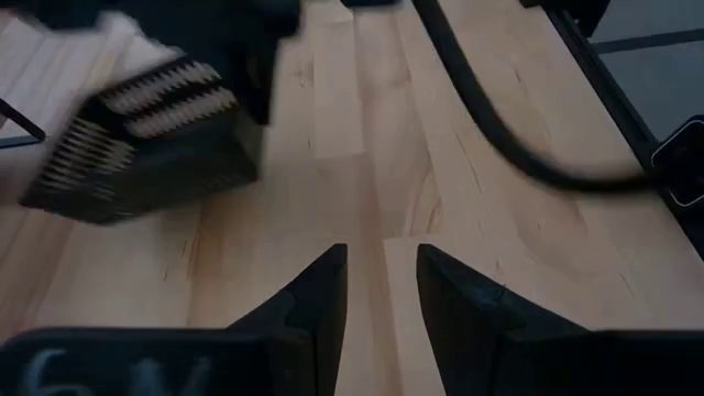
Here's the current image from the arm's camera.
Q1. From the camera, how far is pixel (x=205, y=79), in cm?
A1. Approximately 25.3 centimetres.

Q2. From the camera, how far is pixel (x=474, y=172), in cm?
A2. Approximately 27.8 centimetres.

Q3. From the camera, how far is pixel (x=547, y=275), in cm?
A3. Approximately 23.1 centimetres.

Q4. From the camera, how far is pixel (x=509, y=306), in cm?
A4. Approximately 6.8 centimetres.

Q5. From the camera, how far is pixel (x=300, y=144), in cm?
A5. Approximately 31.1 centimetres.

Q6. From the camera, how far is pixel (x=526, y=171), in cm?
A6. Approximately 27.4 centimetres.

